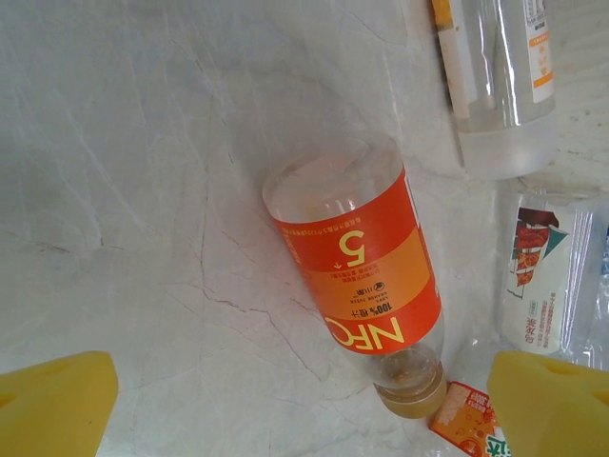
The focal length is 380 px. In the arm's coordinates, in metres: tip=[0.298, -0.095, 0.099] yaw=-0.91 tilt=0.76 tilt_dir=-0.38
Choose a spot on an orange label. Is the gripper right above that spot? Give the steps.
Orange label: at (357, 276)
Where the gripper would land: (176, 300)
Gap right in the picture ≈ 0.050 m
Gap up in the picture ≈ 0.013 m
Picture right, in the arm's axes = (cos(yaw), sin(yaw)) = (cos(-0.91), sin(-0.91)) = (0.614, -0.790)
Picture up, in the arm's axes = (-sin(yaw), cos(yaw)) = (0.790, 0.614)
Move = gap right * picture right + gap up * picture up = 0.050 * (0.614, -0.790) + 0.013 * (0.790, 0.614) = (0.041, -0.032) m
New position = tip + move = (0.298, -0.095) + (0.041, -0.032) = (0.339, -0.127) m
Distance to move = sqrt(0.041^2 + (-0.032)^2) = 0.052 m
Lined up (within 0.02 m)? 0.052 >= 0.02, so no
